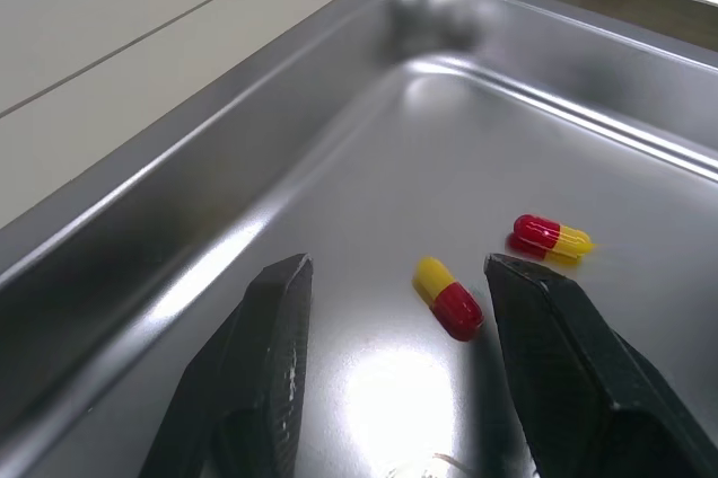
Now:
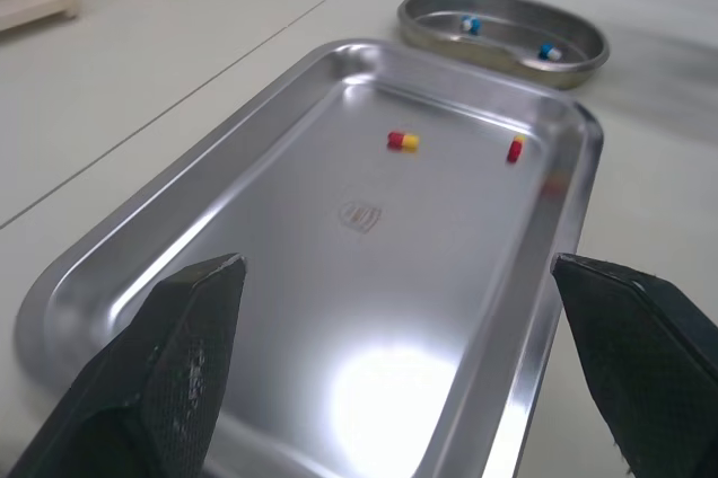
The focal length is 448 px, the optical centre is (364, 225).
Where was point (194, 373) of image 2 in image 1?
on the gripper
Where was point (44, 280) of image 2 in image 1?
out of view
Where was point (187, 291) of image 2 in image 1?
on the gripper
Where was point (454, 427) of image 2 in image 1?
out of view
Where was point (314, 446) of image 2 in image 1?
out of view
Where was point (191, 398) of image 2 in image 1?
on the gripper
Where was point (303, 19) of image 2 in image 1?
out of view
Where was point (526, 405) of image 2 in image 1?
out of view
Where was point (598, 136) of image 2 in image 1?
out of view
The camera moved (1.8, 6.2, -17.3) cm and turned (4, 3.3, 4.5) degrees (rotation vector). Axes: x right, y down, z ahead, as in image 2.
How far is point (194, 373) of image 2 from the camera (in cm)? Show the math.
In image 1: it moves with the camera, so can't triangulate
Depth by eye ~ 6.9 cm
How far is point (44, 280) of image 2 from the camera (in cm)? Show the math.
In image 1: out of view, so can't triangulate
Depth by eye ~ 18.3 cm
